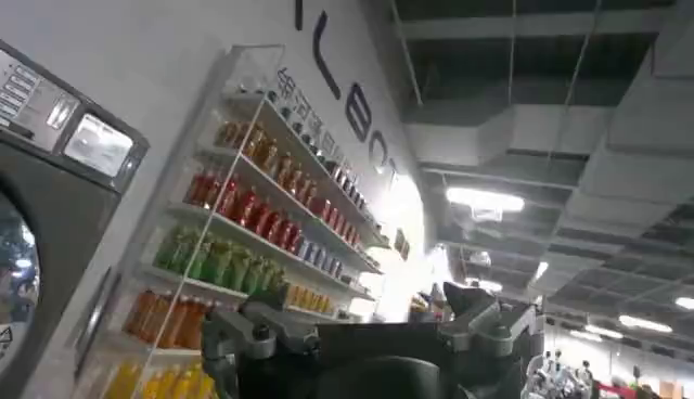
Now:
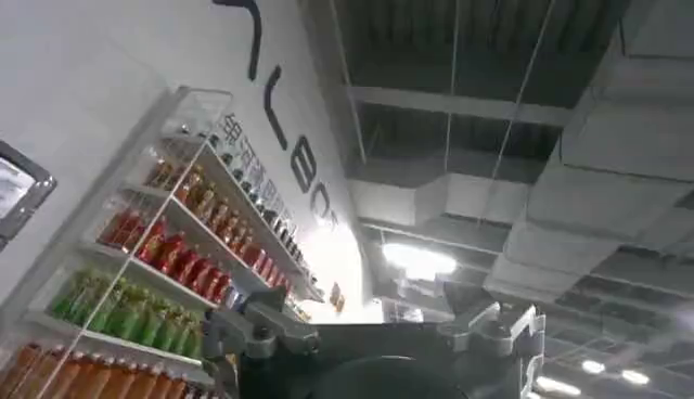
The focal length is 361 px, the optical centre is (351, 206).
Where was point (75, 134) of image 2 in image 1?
[150, 105]
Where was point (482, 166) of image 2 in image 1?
[552, 93]
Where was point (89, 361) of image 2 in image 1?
[193, 304]
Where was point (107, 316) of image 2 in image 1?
[201, 265]
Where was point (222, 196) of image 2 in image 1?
[285, 151]
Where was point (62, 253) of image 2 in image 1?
[156, 213]
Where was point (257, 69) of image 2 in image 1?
[303, 18]
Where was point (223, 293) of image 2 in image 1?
[296, 242]
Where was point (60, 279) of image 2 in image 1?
[159, 235]
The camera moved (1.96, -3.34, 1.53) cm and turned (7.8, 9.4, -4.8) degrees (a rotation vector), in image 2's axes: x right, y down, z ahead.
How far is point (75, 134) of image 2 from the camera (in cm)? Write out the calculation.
Same point in image 1: (150, 105)
Lens distortion: small
Without the rotation = (150, 105) rotated by (-7.8, -9.4, 4.8) degrees = (81, 128)
Parallax in x = 81 - 75 = 6 px, too small to triangulate
Depth by eye ≈ 151.2 cm
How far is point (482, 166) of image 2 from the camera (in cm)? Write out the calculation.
Same point in image 1: (552, 93)
Lens distortion: small
Without the rotation = (552, 93) rotated by (-7.8, -9.4, 4.8) degrees = (482, 164)
Parallax in y = 164 - 166 = -2 px, too small to triangulate
Depth by eye ≈ 455.6 cm
